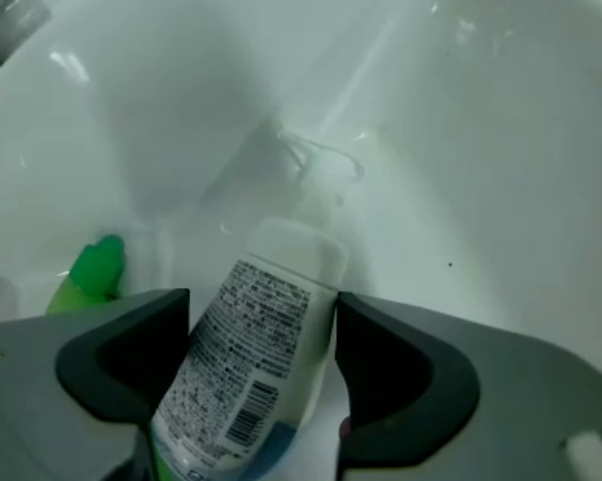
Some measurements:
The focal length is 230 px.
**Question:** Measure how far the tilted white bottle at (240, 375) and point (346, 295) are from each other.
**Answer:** About 4.7 cm

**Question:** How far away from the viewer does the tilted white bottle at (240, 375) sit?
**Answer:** About 7.8 cm

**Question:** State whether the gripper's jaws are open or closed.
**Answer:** The gripper's jaws are open, with a gap between them.

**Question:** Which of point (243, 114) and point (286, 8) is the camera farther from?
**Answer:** Point (243, 114)

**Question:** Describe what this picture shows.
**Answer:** A gripper with black-tipped jaws is positioned around a white bottle with a printed label and barcode in a glossy white basin, with a green-capped object to the left.

